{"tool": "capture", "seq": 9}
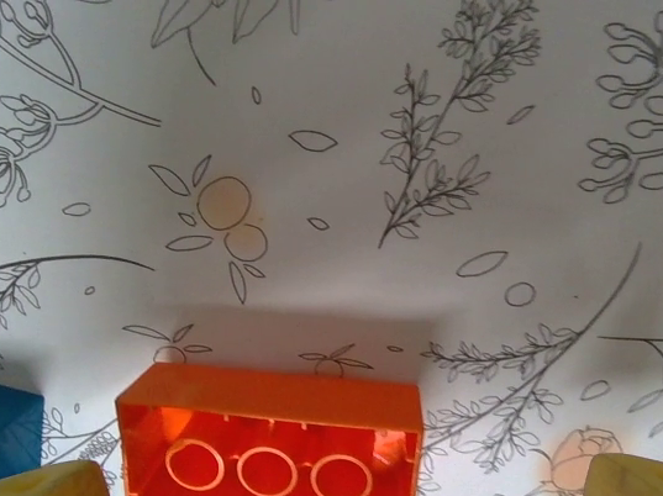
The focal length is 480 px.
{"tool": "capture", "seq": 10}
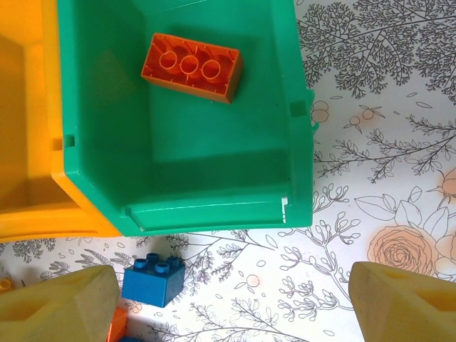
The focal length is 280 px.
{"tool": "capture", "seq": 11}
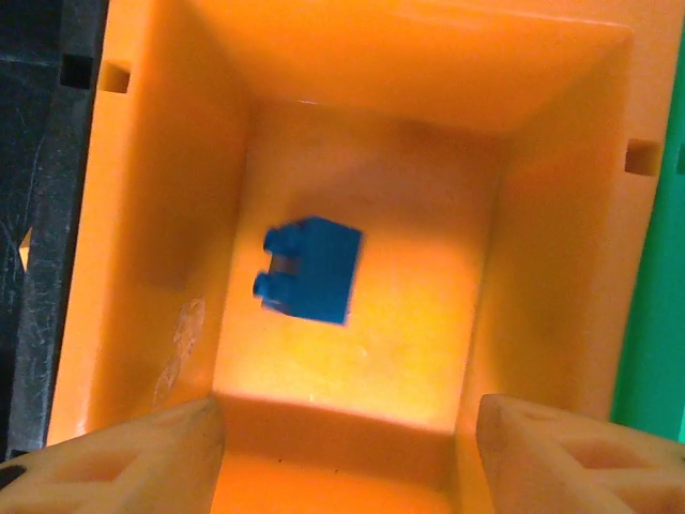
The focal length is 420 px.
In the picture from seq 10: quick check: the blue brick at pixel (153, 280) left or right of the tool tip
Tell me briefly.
Should be left.
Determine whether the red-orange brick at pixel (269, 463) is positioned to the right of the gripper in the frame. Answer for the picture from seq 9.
no
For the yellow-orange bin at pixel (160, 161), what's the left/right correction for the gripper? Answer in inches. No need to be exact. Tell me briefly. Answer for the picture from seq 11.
Looks like 2 in to the left.
